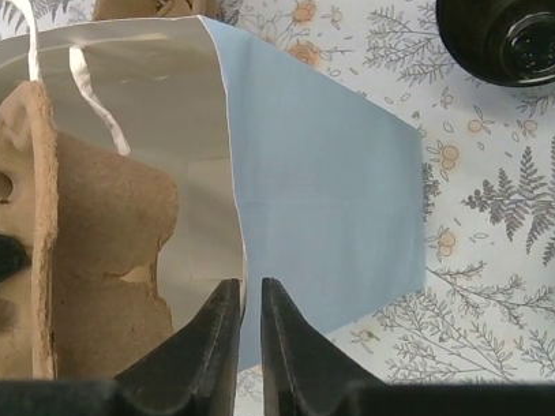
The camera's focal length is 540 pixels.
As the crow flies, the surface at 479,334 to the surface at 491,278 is 3.9cm.
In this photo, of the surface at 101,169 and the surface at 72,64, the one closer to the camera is the surface at 101,169.
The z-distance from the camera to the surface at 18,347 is 18.6cm.
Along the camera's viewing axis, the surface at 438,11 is 28.7cm out.
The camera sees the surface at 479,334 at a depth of 36.5cm.
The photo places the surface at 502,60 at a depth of 35.8cm.
